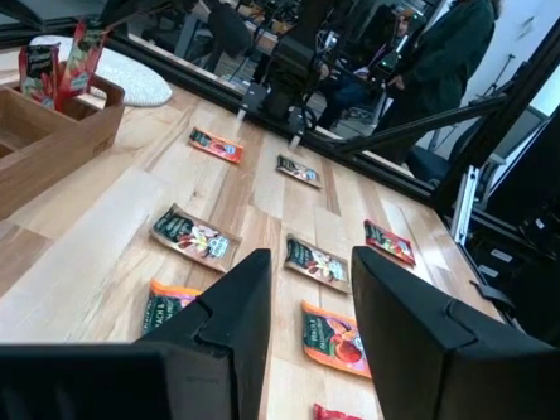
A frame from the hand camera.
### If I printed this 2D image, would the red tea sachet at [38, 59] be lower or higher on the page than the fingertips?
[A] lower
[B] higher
[B] higher

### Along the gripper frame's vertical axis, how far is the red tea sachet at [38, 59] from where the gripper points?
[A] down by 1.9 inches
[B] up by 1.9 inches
[B] up by 1.9 inches

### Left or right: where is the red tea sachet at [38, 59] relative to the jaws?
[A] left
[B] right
[A] left

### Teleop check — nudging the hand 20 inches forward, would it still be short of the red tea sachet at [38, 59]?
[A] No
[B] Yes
[A] No

